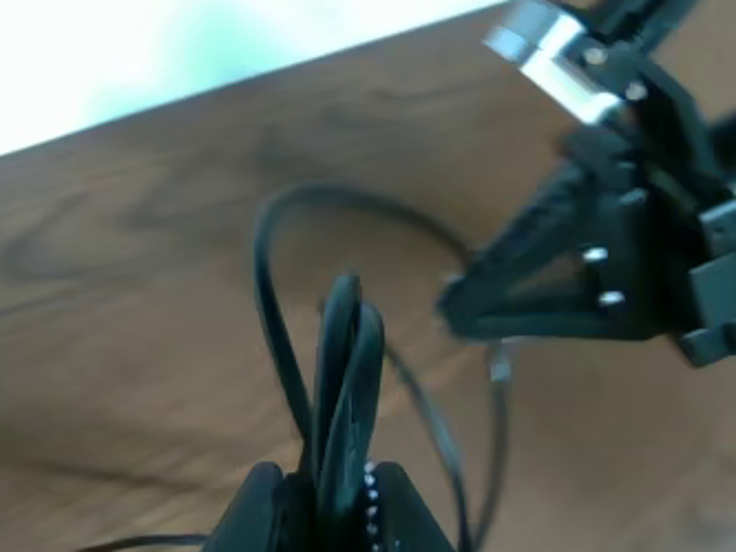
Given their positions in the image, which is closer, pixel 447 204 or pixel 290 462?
pixel 290 462

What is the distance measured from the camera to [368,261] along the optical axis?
0.616m

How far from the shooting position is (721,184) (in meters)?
0.240

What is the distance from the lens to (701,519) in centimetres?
57.4

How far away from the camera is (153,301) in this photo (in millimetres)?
529

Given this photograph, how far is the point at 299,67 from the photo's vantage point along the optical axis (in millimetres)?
736

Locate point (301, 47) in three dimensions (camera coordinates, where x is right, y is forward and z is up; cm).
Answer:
(-6.8, 72.0, 23.3)

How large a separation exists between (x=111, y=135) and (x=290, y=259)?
191mm

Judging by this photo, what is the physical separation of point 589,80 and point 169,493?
1.179 ft

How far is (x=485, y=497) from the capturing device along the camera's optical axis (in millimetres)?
525

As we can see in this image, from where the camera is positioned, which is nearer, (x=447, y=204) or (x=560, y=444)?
(x=560, y=444)

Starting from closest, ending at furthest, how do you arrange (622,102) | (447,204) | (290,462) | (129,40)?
(622,102) → (290,462) → (129,40) → (447,204)

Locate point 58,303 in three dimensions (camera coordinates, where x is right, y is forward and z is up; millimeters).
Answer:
(-223, 504, -20)

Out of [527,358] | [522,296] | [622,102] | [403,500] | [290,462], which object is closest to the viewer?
[403,500]

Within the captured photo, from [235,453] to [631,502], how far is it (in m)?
0.304

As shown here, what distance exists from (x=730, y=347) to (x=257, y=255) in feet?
1.253

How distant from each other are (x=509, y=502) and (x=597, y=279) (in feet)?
1.012

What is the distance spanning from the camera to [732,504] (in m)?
0.592

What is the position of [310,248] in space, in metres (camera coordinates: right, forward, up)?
(-0.050, 0.605, 0.024)

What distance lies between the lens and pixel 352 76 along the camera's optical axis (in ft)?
2.473

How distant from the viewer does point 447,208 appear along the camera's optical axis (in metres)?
0.685

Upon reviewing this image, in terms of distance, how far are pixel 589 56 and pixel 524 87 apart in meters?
0.639

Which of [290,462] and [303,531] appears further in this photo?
[290,462]
